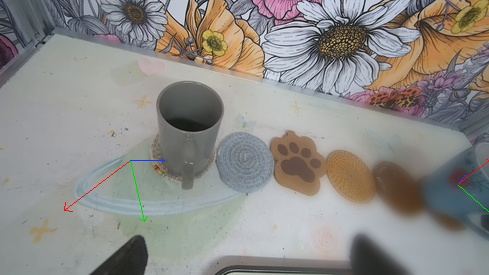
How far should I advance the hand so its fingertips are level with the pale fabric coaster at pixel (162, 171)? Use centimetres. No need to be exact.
20 cm.
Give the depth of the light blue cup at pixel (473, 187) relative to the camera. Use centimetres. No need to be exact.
28 cm.
